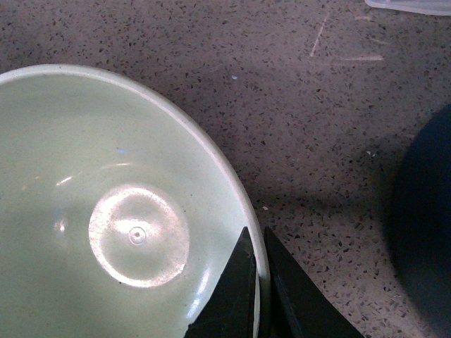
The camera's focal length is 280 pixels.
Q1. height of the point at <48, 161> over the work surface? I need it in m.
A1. 0.036

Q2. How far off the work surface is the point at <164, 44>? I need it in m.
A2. 0.000

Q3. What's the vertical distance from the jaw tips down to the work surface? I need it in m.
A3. 0.048

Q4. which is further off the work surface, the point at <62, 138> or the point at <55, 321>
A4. point at <62, 138>

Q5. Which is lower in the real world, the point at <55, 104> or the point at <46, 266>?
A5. point at <46, 266>

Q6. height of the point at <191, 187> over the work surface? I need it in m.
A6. 0.027

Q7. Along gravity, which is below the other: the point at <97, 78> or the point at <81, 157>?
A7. point at <81, 157>

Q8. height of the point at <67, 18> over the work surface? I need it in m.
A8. 0.000

